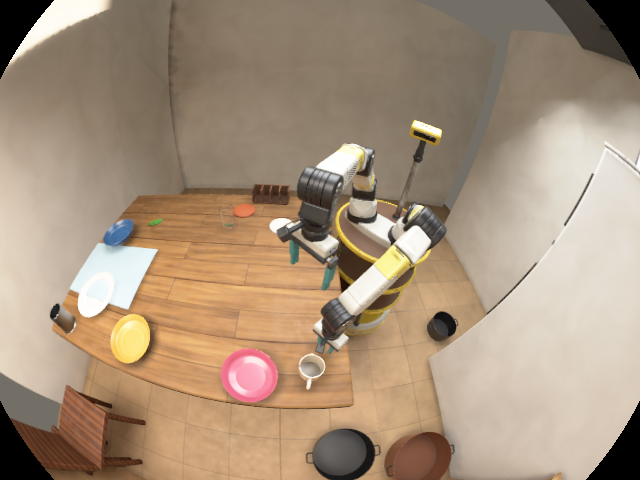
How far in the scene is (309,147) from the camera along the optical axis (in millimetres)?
2664

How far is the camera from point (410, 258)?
508 mm

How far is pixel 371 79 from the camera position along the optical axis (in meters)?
2.05

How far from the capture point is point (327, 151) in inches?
106.84

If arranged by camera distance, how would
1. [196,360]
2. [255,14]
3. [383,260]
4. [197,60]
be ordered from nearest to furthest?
[383,260], [196,360], [255,14], [197,60]

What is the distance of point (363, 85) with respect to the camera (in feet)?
6.91

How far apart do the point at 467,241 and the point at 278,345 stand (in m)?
2.54

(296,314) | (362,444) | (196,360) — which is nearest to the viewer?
(196,360)

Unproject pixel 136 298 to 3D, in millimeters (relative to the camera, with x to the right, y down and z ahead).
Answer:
(-889, 284, 752)

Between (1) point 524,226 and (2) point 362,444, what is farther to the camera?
(1) point 524,226

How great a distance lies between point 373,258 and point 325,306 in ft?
1.67

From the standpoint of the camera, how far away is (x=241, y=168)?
279.7cm

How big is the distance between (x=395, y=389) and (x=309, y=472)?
863 millimetres

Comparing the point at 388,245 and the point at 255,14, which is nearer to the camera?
the point at 388,245

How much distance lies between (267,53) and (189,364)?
2.86 m

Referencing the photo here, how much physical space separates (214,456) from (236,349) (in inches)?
40.61

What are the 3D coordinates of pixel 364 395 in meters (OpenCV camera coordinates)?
(0.315, 1.101, 1.230)

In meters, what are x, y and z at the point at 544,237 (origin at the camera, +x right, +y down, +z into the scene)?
(1.970, -0.022, 1.155)

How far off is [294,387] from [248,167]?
280.6 centimetres

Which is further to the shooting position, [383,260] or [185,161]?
[185,161]

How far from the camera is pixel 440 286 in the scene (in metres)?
2.05

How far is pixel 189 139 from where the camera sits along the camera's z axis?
2394 mm

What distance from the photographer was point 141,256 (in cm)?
92.2
